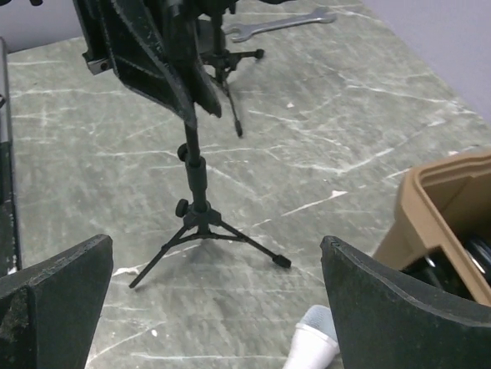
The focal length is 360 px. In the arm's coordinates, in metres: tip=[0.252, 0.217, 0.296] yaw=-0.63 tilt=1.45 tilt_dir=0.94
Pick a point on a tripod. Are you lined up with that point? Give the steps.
Tripod: at (198, 213)
Where the gripper would land if lowered straight down: (226, 360)
Offset right in the image ~ -0.031 m
Offset up in the image ~ 0.137 m
Image right, in the arm's axes = (cos(yaw), sin(yaw)) = (cos(-0.63), sin(-0.63)) = (0.808, -0.589)
Image up, in the arm's axes = (-sin(yaw), cos(yaw)) = (0.589, 0.808)
Move = offset right * image right + offset up * image up = -0.031 * (0.808, -0.589) + 0.137 * (0.589, 0.808) = (0.056, 0.129) m
Target = tip + move = (0.252, 0.217) + (0.056, 0.129) = (0.308, 0.346) m
Length of the move = sqrt(0.056**2 + 0.129**2) = 0.141 m
Lined up (within 0.02 m)? 0.141 >= 0.02, so no
